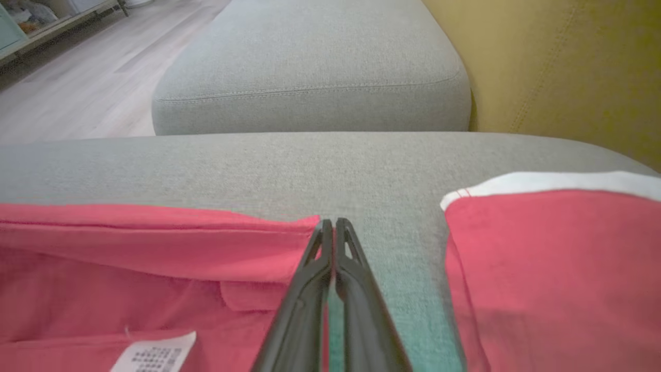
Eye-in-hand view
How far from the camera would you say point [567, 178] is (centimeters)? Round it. 13 cm
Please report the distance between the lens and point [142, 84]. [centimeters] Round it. 122 cm
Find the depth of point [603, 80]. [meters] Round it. 0.27 m
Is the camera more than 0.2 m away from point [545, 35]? yep
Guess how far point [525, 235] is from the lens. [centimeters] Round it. 11 cm
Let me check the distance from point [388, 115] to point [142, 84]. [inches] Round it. 55 in
